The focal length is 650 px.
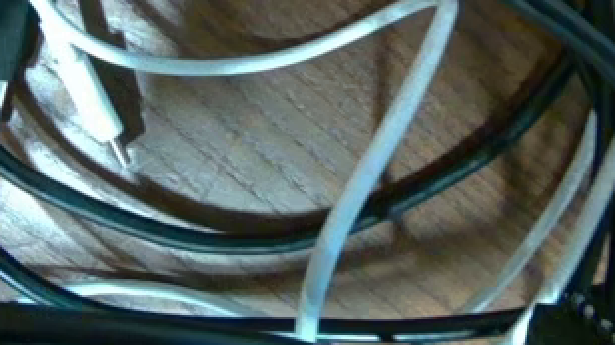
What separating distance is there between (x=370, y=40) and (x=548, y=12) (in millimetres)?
33

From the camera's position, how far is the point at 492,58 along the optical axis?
0.418ft

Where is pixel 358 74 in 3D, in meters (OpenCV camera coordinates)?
(0.010, -0.019, 0.128)

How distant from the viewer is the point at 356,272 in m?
0.143

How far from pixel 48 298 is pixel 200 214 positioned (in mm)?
36

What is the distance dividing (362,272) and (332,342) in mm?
16

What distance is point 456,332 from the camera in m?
0.133

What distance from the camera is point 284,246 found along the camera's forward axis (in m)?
0.136

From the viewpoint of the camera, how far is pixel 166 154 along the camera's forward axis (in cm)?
13.3

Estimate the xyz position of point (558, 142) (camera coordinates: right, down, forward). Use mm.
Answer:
(51, -6, 134)

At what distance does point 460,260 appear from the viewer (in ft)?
0.468

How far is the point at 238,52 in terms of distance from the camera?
0.126 meters

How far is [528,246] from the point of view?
139 mm

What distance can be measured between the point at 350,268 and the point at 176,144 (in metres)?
0.046

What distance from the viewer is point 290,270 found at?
0.142 meters

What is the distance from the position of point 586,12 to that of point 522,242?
0.050 m

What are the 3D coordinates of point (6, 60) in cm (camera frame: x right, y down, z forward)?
(-5.7, -2.1, 11.8)

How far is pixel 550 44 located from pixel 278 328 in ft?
0.266
